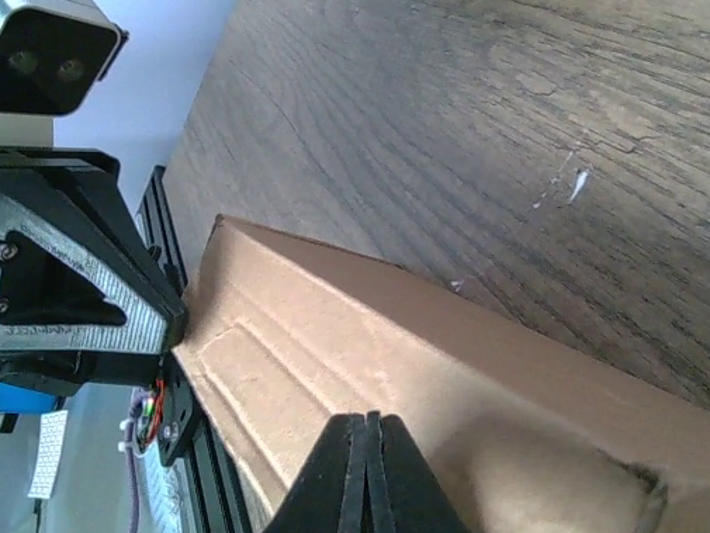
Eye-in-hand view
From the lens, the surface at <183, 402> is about 0.422 metres away.
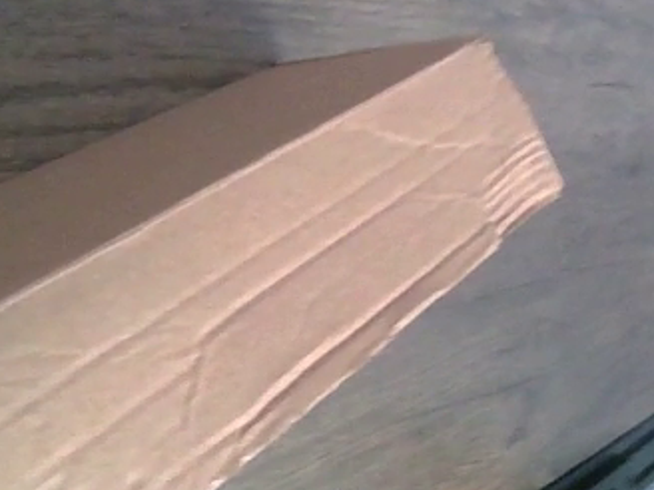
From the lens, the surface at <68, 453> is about 0.134 metres away.
